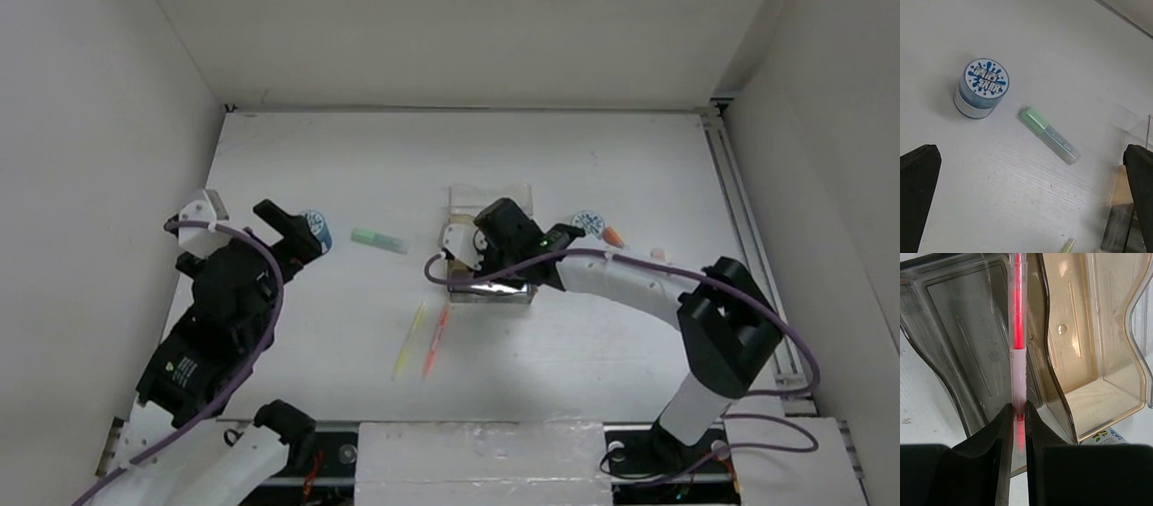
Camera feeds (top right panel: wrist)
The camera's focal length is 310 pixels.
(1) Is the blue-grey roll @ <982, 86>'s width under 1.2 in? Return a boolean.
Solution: False
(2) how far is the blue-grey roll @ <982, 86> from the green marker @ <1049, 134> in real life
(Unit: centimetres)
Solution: They're about 14.1 cm apart.
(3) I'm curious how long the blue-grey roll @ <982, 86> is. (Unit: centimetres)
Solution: About 8.9 cm, I think.
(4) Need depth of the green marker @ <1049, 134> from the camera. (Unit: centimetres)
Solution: Maybe 49.3 cm.
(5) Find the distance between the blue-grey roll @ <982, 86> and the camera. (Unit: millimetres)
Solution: That's 408 mm.
